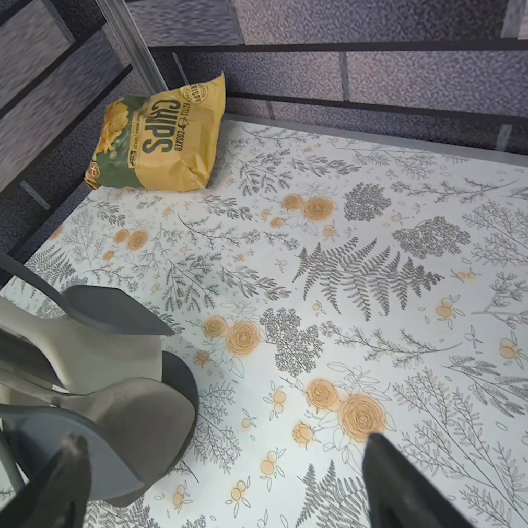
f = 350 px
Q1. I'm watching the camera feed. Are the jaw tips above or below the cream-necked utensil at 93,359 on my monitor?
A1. below

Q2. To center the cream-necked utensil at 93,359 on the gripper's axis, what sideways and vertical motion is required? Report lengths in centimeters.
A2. left by 10.4 centimetres and down by 10.6 centimetres

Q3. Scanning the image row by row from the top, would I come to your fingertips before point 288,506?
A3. yes

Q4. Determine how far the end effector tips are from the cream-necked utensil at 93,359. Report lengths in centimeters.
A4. approx. 21.2 centimetres

